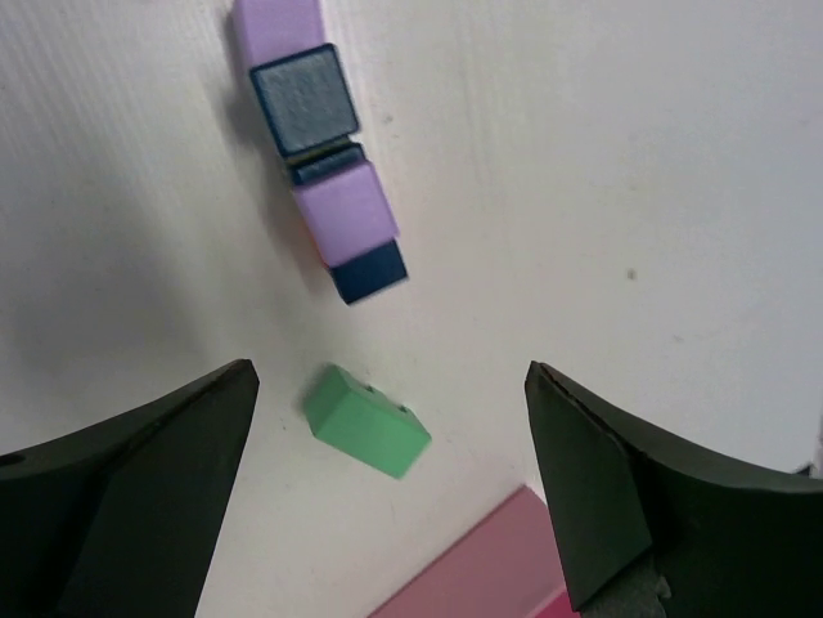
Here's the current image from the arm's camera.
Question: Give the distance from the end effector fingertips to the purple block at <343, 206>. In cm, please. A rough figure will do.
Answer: 7

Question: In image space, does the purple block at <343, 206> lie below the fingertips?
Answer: no

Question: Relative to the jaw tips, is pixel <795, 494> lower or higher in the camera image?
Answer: lower

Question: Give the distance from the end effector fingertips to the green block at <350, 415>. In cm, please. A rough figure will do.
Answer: 10

